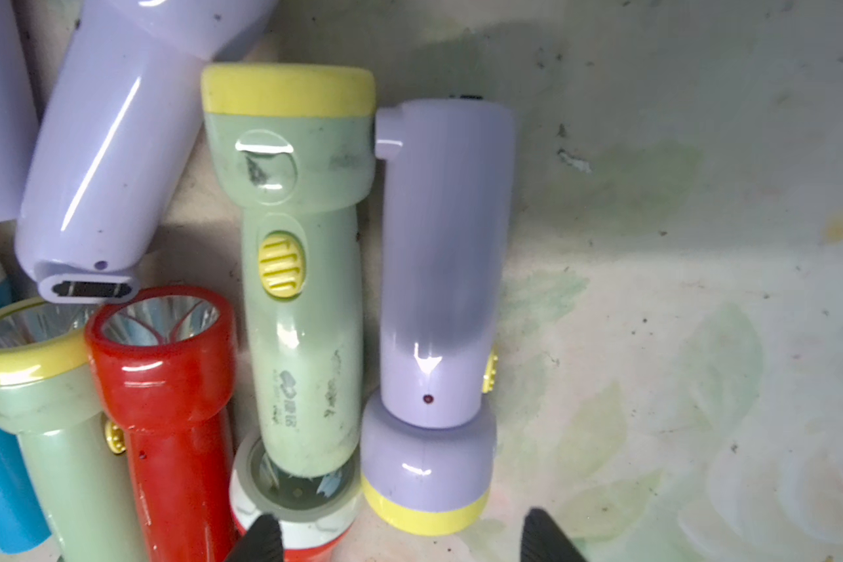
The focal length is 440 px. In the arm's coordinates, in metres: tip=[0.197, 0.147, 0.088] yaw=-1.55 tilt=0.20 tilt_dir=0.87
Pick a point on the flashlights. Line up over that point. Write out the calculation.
Flashlights: pixel (299, 292)
Going straight down, the gripper lands at: (413, 411)
Offset right in the picture ~ -0.033 m
Offset up in the picture ~ 0.034 m
Picture right, in the arm's axes = (cos(yaw), sin(yaw)) = (cos(-1.55), sin(-1.55)) = (0.021, -1.000)
Picture up, in the arm's axes = (-sin(yaw), cos(yaw)) = (1.000, 0.021)
Move = offset right * picture right + offset up * picture up = -0.033 * (0.021, -1.000) + 0.034 * (1.000, 0.021) = (0.033, 0.034) m
New position = tip + move = (0.197, 0.147) + (0.033, 0.034) = (0.230, 0.181) m
Distance to move = sqrt(0.033**2 + 0.034**2) = 0.047 m
Lined up before the move (within 0.02 m)? 0.047 >= 0.02, so no
